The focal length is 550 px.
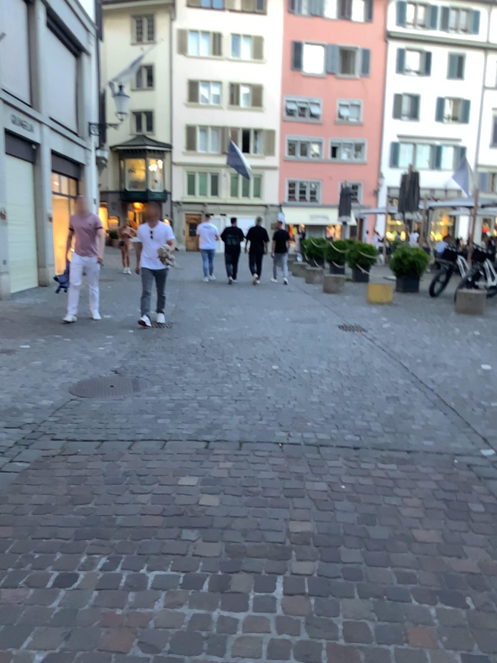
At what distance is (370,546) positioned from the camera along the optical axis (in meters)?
2.26

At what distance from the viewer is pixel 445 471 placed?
302cm

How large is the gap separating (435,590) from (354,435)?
1588 millimetres

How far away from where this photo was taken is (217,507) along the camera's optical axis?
8.46 ft

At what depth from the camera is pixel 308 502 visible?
2.64m

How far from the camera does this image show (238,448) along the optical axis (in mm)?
3332

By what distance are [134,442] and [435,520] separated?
182 centimetres

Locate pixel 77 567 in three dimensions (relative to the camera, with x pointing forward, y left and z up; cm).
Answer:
(213, 66, -95)

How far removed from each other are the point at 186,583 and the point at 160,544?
0.29 metres

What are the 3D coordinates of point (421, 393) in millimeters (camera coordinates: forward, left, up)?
(4496, -1436, -571)

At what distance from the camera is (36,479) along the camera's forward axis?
2941 mm

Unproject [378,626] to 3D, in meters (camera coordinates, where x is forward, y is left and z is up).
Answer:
(1.81, -0.43, -1.00)

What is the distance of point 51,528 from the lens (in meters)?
2.43

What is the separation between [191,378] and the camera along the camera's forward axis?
4.88 metres

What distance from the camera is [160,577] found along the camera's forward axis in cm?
205

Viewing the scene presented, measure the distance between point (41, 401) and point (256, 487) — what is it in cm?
223
